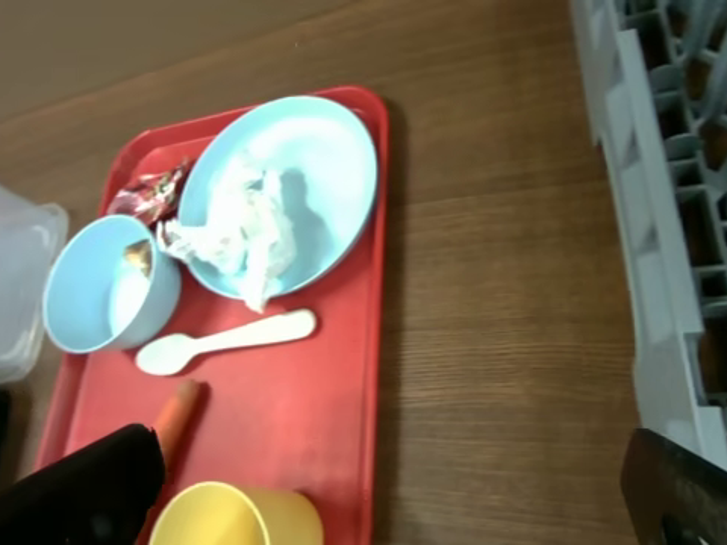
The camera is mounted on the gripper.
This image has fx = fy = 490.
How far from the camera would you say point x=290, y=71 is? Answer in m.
0.478 m
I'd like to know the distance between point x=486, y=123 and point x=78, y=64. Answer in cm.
46.6 cm
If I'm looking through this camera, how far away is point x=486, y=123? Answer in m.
0.377 m
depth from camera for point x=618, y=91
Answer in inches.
10.2 in
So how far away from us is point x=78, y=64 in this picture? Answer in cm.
55.8 cm
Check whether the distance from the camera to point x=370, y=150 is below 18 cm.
no
